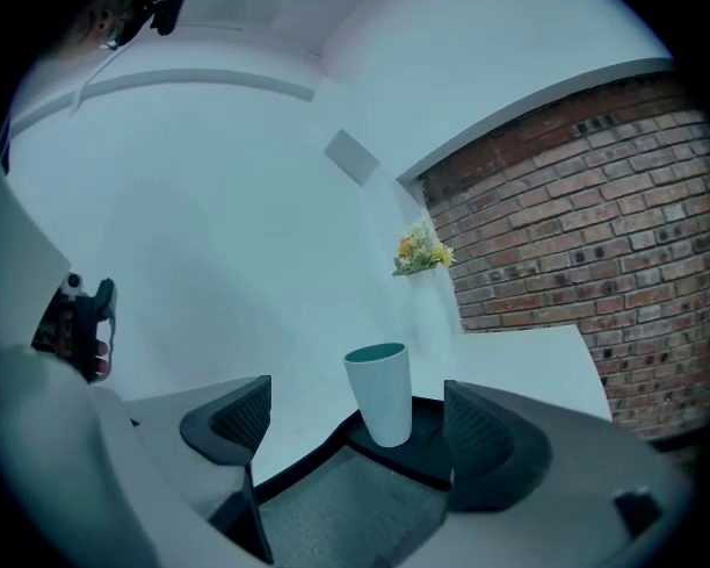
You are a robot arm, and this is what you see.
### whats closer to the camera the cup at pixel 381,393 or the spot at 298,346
The cup at pixel 381,393.

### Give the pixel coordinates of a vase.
425,275

